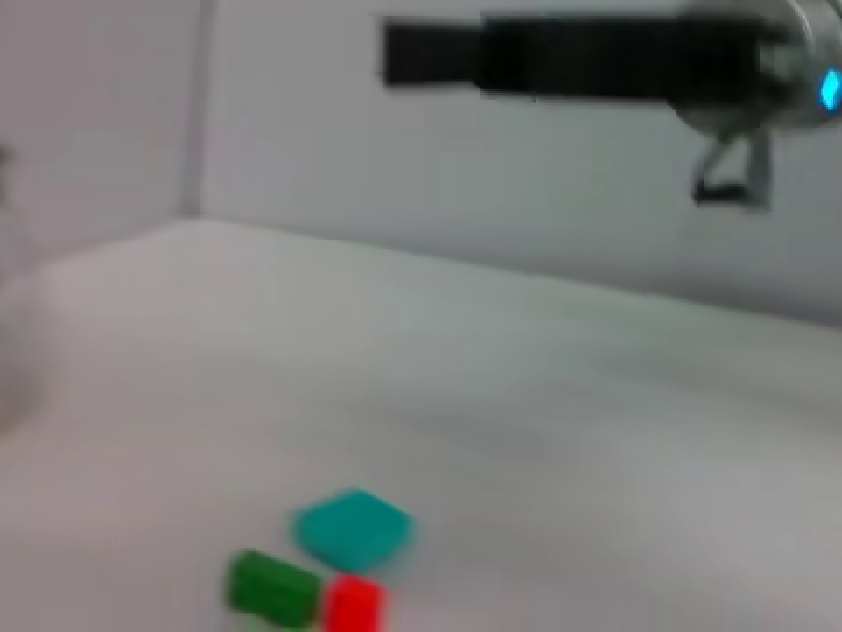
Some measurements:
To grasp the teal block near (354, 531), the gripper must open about 3.8 centimeters.
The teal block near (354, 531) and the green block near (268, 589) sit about 4.7 centimeters from each other.
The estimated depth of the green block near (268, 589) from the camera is 34.8 centimeters.
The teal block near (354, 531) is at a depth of 38.9 centimeters.
